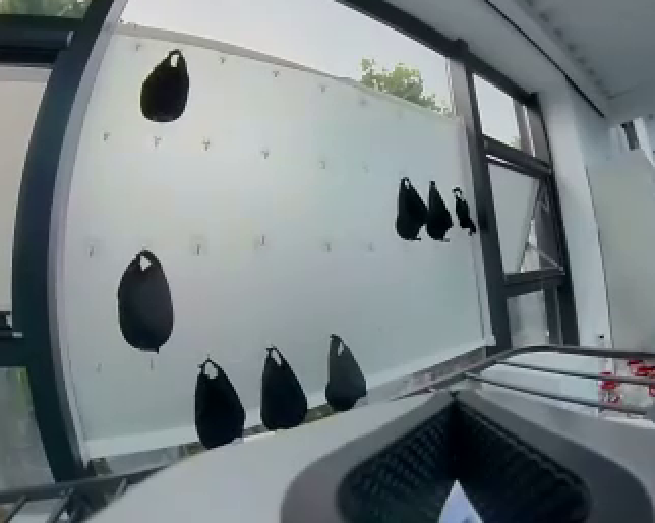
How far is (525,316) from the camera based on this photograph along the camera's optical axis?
5.504 ft

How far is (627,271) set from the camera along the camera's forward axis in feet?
4.24

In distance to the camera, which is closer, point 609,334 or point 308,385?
point 308,385

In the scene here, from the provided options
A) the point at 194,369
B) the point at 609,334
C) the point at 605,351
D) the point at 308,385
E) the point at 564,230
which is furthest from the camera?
the point at 564,230

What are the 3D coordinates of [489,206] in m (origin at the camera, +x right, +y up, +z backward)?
(0.796, 0.280, -1.371)

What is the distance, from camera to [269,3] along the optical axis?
3.570 ft

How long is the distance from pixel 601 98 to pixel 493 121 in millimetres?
1561

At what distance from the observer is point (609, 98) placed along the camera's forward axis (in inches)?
76.81

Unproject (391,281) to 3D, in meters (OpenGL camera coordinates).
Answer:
(0.243, -0.081, -1.184)

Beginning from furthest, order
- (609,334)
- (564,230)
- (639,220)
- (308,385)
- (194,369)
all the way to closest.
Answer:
(564,230) > (609,334) > (639,220) > (308,385) > (194,369)

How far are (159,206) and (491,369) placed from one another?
1.00 meters

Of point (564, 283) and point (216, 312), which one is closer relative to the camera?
point (216, 312)

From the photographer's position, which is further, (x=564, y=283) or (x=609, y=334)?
(x=564, y=283)

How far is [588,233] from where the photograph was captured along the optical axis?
4.976ft

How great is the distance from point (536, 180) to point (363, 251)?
1.56m

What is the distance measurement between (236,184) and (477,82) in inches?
66.45

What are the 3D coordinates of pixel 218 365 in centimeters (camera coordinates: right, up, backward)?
(-32.3, -29.4, -91.3)

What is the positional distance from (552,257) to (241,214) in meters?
1.98

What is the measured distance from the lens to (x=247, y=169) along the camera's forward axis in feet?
3.31

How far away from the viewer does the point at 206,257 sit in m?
0.94

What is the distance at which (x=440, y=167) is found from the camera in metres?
1.36

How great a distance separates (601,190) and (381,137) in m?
1.55

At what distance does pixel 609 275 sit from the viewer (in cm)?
140.7
